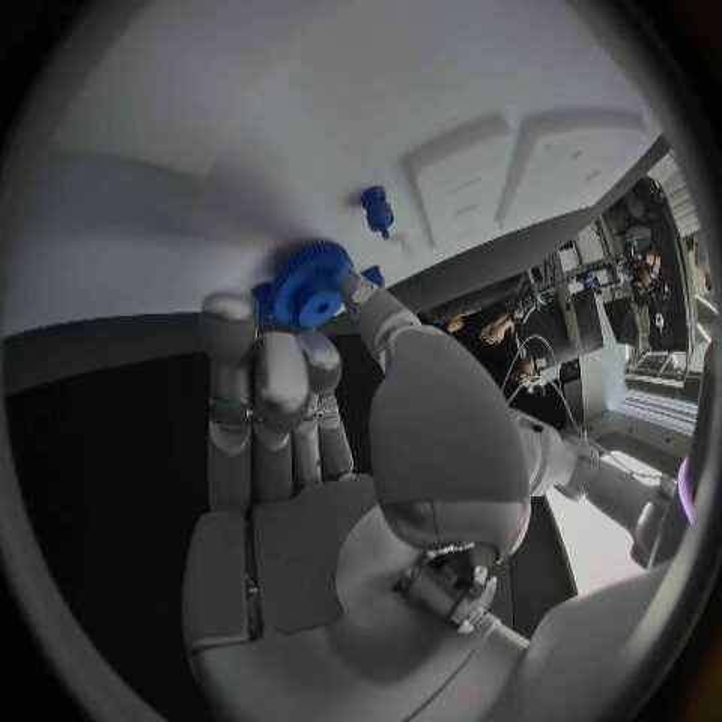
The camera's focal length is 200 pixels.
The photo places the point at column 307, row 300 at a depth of 5 inches.
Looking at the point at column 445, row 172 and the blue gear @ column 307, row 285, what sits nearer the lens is the point at column 445, row 172.
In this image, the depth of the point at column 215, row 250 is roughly 3 inches.
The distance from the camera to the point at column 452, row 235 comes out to 6 inches.
